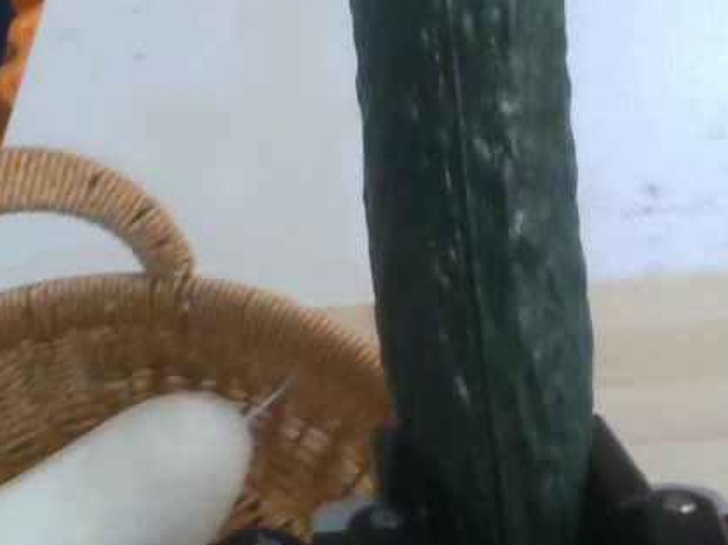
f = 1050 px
the white radish at pixel (x=67, y=544) or the cucumber at pixel (x=474, y=289) farther away: the white radish
pixel (x=86, y=75) depth estimate: 21.4 in
extra depth of pixel (x=284, y=40) over pixel (x=117, y=417): 8.0 in
